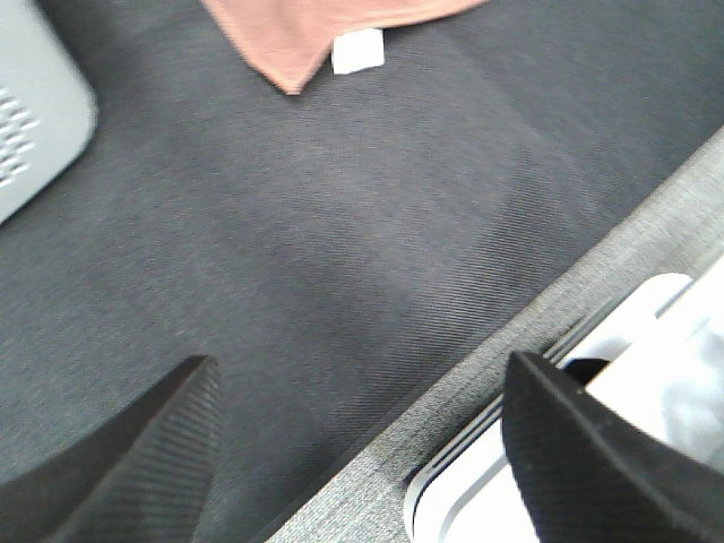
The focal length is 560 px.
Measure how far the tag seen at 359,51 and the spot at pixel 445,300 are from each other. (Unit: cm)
About 17.2 centimetres.

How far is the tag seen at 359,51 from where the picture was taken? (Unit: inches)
Approximately 14.5 inches.

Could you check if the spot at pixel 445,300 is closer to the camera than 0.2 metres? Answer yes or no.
no

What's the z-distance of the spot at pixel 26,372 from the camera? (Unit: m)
Roughly 0.308 metres from the viewpoint.

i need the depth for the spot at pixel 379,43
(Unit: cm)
Estimated at 37.4 centimetres.

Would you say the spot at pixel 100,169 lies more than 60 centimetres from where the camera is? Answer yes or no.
no

